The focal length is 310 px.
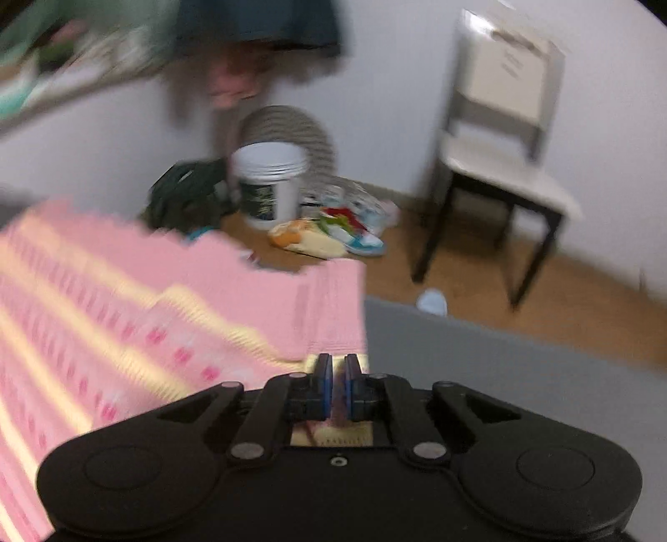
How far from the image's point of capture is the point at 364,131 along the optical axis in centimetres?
124.6

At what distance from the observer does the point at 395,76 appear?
1050mm

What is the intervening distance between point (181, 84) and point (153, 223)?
1.915ft

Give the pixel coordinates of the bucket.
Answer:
(269, 188)

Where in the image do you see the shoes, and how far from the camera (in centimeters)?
(335, 234), 111.1 centimeters

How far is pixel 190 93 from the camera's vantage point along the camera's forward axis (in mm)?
1012

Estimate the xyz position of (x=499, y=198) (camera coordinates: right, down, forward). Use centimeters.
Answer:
(45.7, -26.5, 78.6)

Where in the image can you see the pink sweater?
[125, 309]

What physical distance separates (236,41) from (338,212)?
0.73 meters

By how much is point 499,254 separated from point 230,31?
1.34 meters

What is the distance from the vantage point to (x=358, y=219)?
1177 mm

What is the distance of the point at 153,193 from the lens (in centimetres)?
93.8

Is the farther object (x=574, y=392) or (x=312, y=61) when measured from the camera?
(x=312, y=61)

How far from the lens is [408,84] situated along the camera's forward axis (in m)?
1.06

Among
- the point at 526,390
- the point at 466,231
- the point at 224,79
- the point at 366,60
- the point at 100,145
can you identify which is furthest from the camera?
the point at 466,231

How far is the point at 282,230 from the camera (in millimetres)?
1107

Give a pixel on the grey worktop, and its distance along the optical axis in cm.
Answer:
[500,367], 18.6 cm

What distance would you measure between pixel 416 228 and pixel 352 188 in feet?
1.08

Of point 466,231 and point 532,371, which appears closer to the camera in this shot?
point 532,371

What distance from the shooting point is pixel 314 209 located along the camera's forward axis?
1.19 meters

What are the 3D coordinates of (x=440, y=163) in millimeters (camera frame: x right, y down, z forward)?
(441, -561, 1248)
